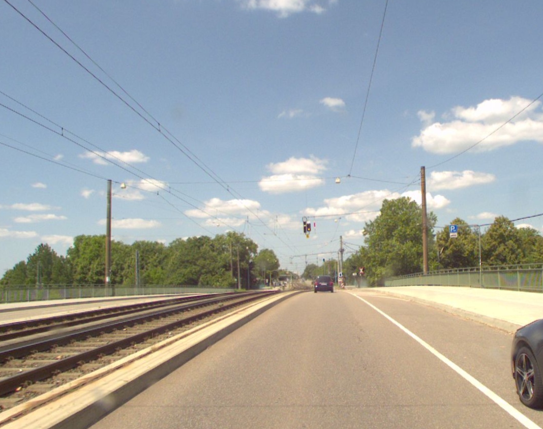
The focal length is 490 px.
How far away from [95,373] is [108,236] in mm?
45515

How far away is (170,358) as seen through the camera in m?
7.59

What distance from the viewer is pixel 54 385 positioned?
6105 millimetres

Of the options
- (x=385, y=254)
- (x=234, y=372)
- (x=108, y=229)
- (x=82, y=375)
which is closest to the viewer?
(x=82, y=375)

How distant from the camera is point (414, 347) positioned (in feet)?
29.1

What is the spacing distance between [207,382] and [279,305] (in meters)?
15.8

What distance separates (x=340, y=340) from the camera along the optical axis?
1004cm

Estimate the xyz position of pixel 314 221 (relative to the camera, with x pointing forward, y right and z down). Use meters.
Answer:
(47.42, 4.38, 0.68)

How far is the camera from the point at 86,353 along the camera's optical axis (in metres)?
7.85

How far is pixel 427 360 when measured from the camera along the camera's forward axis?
7559mm

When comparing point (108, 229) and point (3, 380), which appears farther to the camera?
point (108, 229)

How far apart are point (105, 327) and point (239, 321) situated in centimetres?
351

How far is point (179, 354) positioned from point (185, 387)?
1.72m

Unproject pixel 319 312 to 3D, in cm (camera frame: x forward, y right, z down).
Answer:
(1742, 180, 346)

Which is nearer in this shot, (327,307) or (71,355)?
(71,355)

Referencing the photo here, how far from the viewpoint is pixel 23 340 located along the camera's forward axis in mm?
9823

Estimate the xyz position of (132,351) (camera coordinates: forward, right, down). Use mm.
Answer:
(8626, -2342, 2355)

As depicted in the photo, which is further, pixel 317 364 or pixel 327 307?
pixel 327 307

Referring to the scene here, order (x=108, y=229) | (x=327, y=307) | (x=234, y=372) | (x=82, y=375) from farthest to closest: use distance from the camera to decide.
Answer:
(x=108, y=229)
(x=327, y=307)
(x=234, y=372)
(x=82, y=375)

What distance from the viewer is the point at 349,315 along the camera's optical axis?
15727mm

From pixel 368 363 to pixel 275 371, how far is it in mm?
1513

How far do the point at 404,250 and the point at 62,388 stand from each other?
2723 inches

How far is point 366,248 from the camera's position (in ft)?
254
